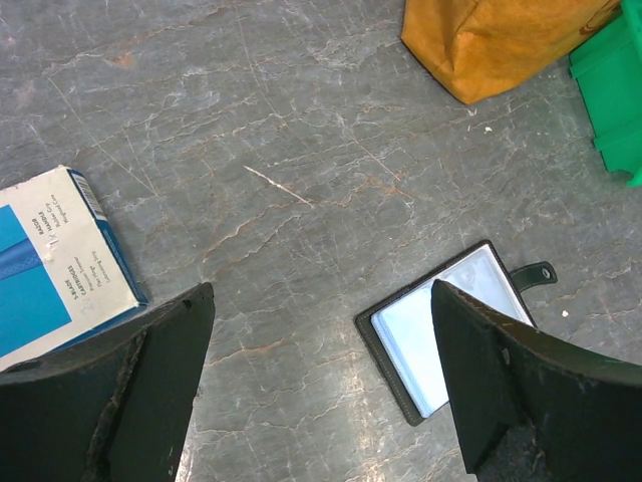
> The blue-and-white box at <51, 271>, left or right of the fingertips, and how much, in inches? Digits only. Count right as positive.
-7.1
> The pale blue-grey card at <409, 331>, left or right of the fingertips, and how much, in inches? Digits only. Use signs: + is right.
+2.9
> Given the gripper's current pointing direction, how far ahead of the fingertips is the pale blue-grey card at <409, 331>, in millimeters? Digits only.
78
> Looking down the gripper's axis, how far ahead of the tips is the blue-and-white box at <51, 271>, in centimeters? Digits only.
7.2
